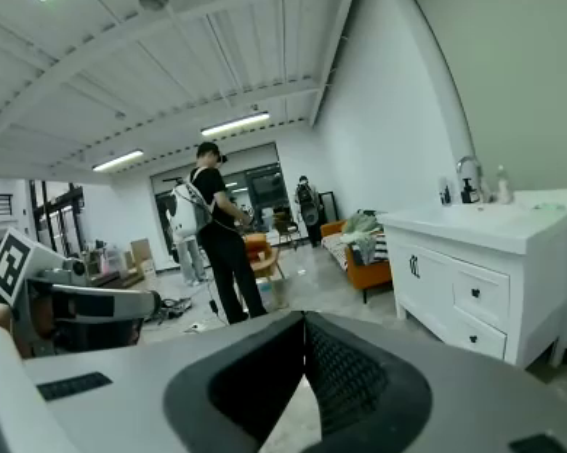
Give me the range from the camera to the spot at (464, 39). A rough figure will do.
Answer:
77 centimetres
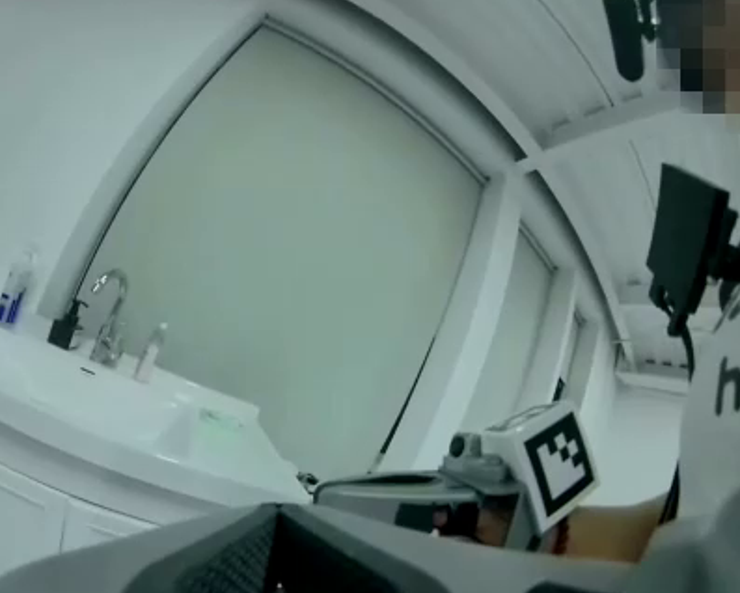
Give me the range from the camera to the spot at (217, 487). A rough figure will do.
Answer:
30 centimetres
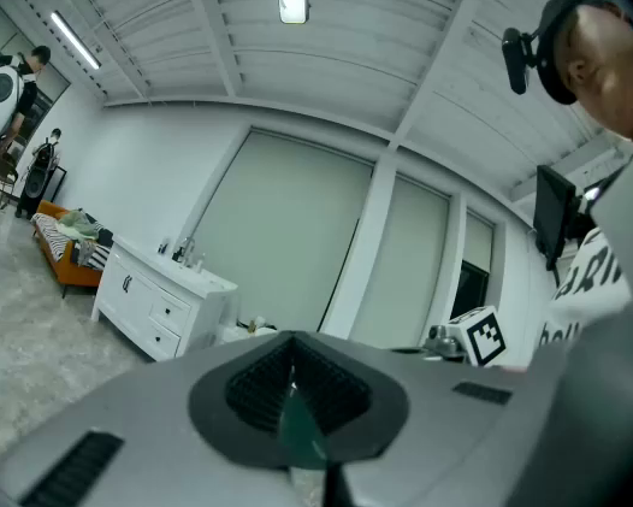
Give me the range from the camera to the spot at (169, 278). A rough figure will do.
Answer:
94 centimetres
